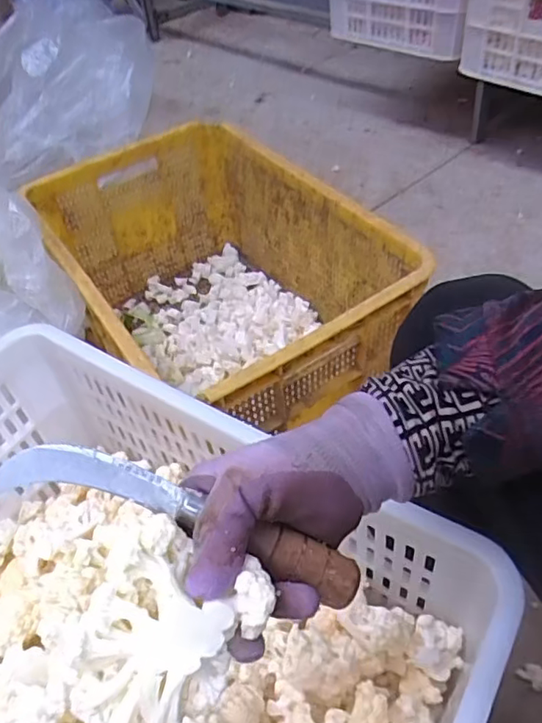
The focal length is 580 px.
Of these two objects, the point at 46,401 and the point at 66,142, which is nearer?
the point at 46,401

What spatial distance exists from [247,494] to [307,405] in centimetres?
41.0

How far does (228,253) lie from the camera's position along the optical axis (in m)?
1.116

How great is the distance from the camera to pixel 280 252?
968mm

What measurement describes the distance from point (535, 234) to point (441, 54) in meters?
0.575

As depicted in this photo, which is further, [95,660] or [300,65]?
[300,65]

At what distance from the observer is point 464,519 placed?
0.408 meters

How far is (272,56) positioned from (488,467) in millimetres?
2208

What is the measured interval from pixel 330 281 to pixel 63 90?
106.7 centimetres

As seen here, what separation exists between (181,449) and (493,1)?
1308mm

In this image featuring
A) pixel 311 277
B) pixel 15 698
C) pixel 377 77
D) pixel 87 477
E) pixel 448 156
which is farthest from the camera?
pixel 377 77

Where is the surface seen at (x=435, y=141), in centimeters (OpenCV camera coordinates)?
(41.8, -56.0, 147.4)

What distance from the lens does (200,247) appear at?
111.7 centimetres

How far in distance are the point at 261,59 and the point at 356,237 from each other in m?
1.656

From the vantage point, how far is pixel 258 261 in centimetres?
107.6

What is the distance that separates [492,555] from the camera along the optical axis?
39.5 centimetres

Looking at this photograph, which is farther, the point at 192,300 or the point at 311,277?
the point at 192,300

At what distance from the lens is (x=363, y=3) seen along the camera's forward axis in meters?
1.595

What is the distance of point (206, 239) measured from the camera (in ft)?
3.676

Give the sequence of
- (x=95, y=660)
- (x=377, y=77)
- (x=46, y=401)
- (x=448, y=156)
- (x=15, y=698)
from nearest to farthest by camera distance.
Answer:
(x=95, y=660) → (x=15, y=698) → (x=46, y=401) → (x=448, y=156) → (x=377, y=77)

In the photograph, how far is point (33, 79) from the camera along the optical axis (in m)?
1.501

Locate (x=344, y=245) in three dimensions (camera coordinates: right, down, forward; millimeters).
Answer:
(100, -159, 792)

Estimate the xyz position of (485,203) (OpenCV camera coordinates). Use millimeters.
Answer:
(452, -333, 1225)
